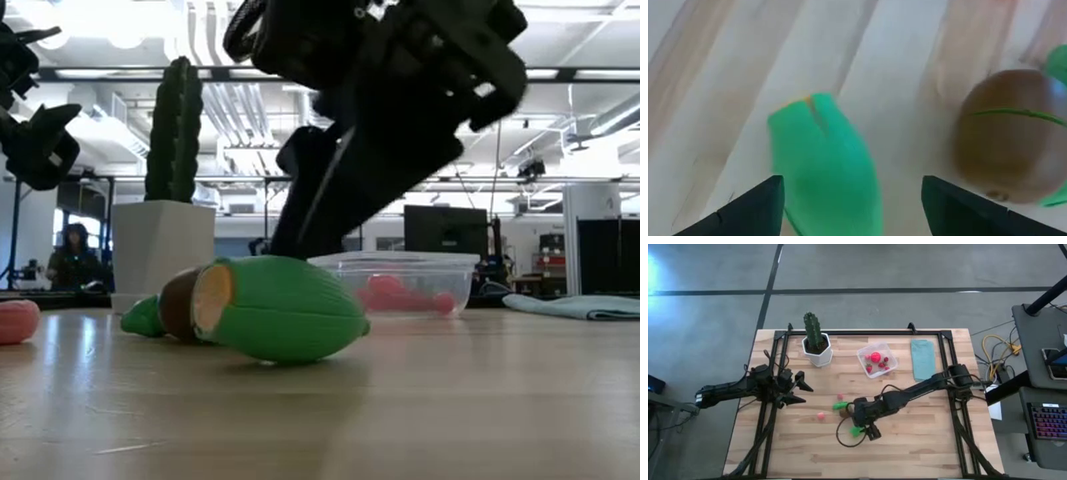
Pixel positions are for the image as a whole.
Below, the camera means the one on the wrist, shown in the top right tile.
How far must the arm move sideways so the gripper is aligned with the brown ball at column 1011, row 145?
6.5 cm to the right
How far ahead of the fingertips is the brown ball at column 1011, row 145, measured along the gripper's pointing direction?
around 1.5 cm
